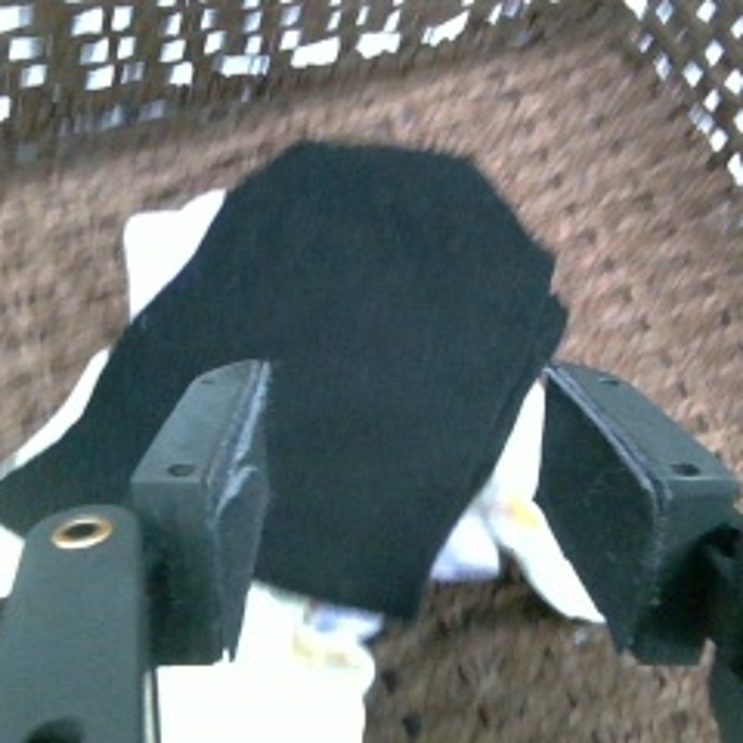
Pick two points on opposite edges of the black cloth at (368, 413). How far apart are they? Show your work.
True size ≈ 8.1 cm
Endpoints: (157, 301), (485, 475)
Size in the image = √((485 - 157)² + (475 - 301)²) = 371 px
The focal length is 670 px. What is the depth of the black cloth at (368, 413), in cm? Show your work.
Depth = focal length × true size / size in the image = 670 × 8.1 / 371 = 14.6 cm
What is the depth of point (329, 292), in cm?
15.1
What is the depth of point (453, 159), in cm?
19.1
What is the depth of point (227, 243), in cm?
15.8
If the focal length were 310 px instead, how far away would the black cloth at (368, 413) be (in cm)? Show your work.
Depth = focal length × true size / size in the image = 310 × 8.1 / 371 = 6.8 cm
